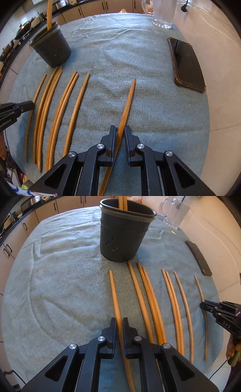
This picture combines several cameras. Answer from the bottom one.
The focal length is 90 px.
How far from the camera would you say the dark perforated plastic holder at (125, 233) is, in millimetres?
The camera is 104 mm from the dark perforated plastic holder at (125, 233).
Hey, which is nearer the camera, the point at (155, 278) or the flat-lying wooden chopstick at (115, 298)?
The flat-lying wooden chopstick at (115, 298) is the nearer one.
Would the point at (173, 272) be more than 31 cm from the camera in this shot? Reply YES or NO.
NO
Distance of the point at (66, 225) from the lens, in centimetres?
I'd say 19 cm.
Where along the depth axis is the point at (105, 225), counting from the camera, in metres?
The camera is 0.10 m from the point at (105, 225).
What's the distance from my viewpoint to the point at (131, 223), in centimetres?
That's 9 cm.
